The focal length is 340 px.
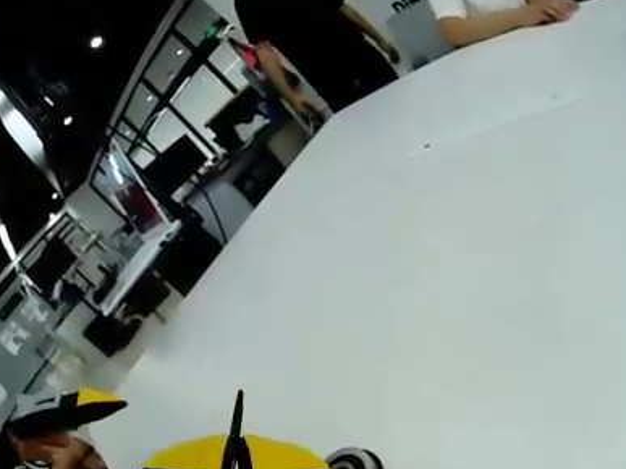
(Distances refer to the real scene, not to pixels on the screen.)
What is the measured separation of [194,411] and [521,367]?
320 mm

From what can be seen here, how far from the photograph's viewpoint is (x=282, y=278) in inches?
17.74

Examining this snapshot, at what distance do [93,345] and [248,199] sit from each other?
1.825 m

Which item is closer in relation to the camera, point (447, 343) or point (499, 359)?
point (499, 359)

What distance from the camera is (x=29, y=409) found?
0.628ft

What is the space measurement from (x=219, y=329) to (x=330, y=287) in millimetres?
182

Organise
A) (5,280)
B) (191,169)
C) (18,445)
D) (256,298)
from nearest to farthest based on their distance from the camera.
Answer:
(18,445) → (256,298) → (191,169) → (5,280)

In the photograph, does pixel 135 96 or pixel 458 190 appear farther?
pixel 135 96

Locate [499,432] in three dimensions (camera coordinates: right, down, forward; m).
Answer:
(0.114, 0.106, 0.151)

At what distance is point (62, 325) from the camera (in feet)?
7.220

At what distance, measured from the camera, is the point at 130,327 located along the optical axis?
2.385m

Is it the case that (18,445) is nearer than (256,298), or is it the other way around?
(18,445)

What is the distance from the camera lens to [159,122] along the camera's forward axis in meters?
3.280

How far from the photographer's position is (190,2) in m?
2.429

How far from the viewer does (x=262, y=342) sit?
360 millimetres

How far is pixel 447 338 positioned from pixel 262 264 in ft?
1.146

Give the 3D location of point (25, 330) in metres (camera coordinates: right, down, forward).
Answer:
(-3.208, 1.060, 2.745)

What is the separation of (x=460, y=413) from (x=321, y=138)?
84.7cm

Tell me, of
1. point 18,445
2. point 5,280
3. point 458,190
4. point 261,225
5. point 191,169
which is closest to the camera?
point 18,445

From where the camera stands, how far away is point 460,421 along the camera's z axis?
0.566 feet

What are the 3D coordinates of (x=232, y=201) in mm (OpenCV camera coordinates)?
(-457, -192, 1912)

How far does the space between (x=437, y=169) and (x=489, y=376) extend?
0.962ft

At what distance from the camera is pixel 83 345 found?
226.0cm
